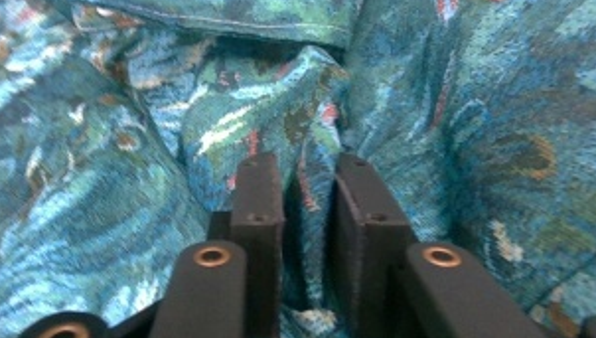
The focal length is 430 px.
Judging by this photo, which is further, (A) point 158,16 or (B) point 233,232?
(A) point 158,16

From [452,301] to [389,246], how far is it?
0.053ft

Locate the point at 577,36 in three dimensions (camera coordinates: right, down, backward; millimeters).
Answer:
(60, -29, -97)

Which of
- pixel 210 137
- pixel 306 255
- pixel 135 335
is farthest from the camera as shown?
pixel 210 137

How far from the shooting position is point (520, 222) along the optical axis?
0.294ft

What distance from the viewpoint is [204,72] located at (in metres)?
0.144

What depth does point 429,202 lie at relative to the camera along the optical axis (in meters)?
0.102

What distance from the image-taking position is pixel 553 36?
0.324 feet

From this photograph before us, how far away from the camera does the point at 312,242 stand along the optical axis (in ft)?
0.304

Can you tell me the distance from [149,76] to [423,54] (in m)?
0.096

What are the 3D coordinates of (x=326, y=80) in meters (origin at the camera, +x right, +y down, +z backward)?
(0.007, -0.023, -0.114)

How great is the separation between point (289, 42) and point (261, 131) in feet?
0.114

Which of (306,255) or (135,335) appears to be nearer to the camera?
(135,335)

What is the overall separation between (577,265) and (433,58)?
2.27 inches

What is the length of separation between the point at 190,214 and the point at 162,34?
7.9 cm

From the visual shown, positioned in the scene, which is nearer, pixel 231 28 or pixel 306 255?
pixel 306 255

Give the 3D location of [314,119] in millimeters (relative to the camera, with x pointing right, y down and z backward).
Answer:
(4, -12, -104)

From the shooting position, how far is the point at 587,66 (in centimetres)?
9.4

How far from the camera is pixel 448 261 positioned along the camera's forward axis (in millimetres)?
73

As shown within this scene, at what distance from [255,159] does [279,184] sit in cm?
1.3

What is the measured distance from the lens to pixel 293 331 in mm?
90

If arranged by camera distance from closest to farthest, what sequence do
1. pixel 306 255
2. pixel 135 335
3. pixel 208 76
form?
pixel 135 335
pixel 306 255
pixel 208 76

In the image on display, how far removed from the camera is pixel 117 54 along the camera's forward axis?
164 millimetres
